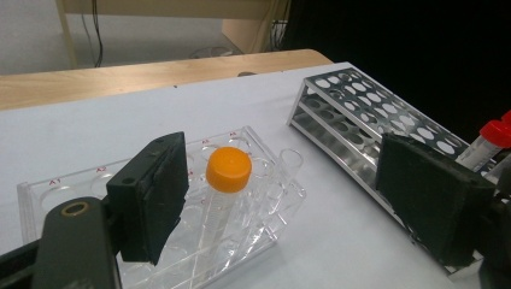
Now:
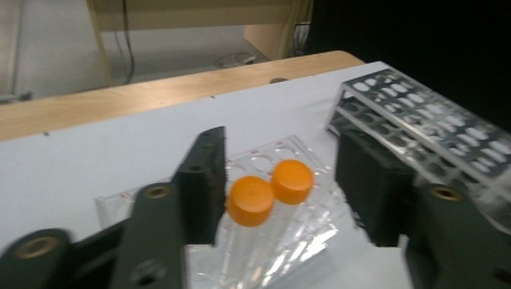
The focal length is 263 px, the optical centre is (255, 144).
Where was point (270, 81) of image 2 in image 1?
[238, 74]
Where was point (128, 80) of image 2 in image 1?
[95, 66]
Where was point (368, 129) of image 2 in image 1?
[327, 125]
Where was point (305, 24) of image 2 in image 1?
[283, 23]
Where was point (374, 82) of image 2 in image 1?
[337, 80]
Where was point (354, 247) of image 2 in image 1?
[306, 240]
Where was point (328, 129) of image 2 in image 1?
[290, 124]
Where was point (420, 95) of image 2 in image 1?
[378, 95]
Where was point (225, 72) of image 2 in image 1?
[193, 63]
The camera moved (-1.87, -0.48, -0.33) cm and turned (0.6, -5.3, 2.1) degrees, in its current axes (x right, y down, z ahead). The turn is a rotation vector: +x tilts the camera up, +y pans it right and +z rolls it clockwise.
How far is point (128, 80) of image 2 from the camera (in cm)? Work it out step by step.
In image 1: (95, 66)
Lens distortion: small
Corrected for the turn = (95, 66) rotated by (-0.6, 5.3, -2.1) degrees = (125, 78)
Parallax in x = 125 - 128 = -3 px, too small to triangulate
Depth by eye ~ 154.1 cm
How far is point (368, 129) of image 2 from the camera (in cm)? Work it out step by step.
In image 1: (327, 125)
Lens distortion: small
Corrected for the turn = (327, 125) rotated by (-0.6, 5.3, -2.1) degrees = (353, 124)
Parallax in x = 353 - 368 = -15 px
Pixels from centre = 353 - 255 = 98 px
Depth = (focal length * move right - pixels from centre * move ahead) / parallax = (263 * (-1.87) - 98 * (-0.33)) / (-15) = (-491.81 - (-32.34)) / (-15) = -459.47 / (-15) = 30.6 cm
